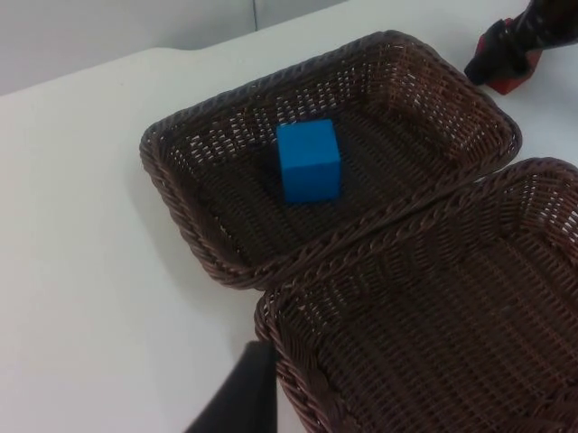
Q1. Does the blue cube at column 310, row 158 measure less than 9.5 centimeters from side to side?
A1. Yes

Q2. Tell me how far into the scene the basket at column 420, row 134 sits, measured from the camera.
A2. Roughly 54.5 centimeters

Q3. Can u tell how long the blue cube at column 310, row 158 is
A3. Roughly 7.1 centimeters

Q4. distance the basket at column 420, row 134 and the blue cube at column 310, row 158
A4. Roughly 14.3 centimeters

